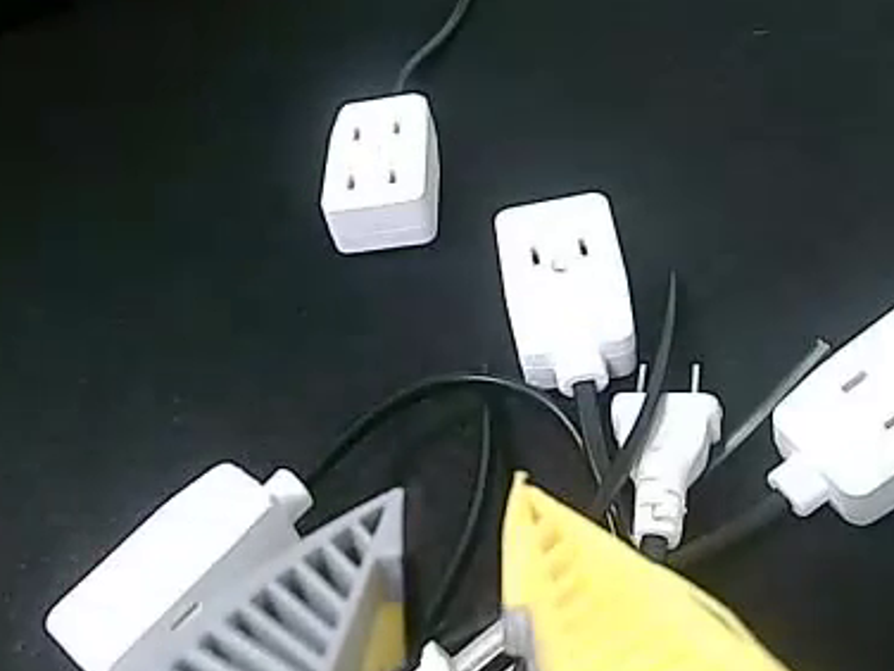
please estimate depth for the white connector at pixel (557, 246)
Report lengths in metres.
0.264 m
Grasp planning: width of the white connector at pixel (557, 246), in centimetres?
2.9 cm
